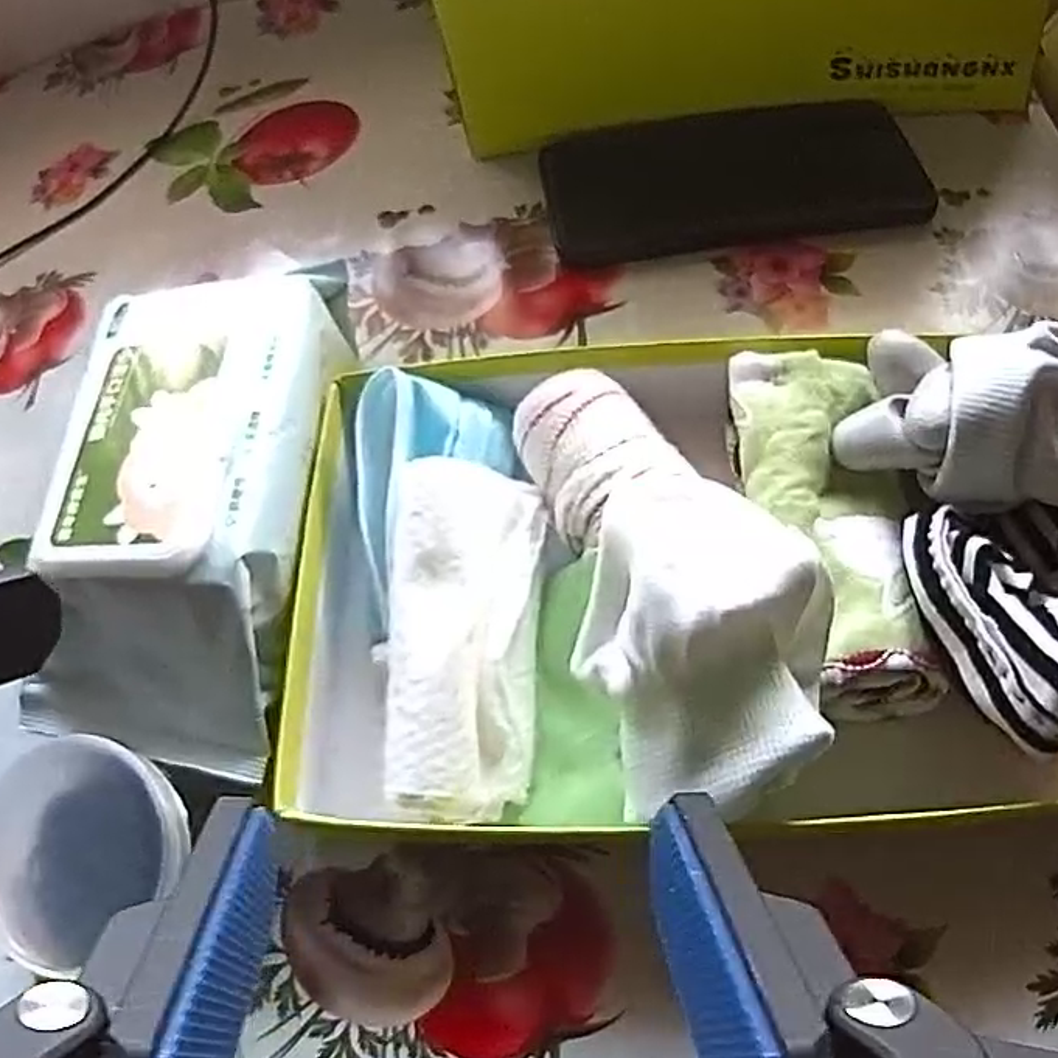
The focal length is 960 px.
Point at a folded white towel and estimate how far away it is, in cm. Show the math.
Position in the image: (460, 637)
Opposite edges: (450, 823), (472, 461)
Apparent size = √((472 - 450)² + (823 - 461)²) = 363 px
Physical size ≈ 10.4 cm
Depth = focal length × physical size / apparent size = 960 × 10.4 / 363 = 27.5 cm
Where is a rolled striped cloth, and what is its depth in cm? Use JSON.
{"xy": [584, 435], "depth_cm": 27.8}
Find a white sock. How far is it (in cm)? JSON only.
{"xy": [709, 637], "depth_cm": 21.6}
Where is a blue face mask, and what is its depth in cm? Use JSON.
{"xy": [414, 435], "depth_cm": 30.0}
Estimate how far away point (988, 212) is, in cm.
34.0
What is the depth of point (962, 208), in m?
0.344
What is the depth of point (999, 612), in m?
0.219
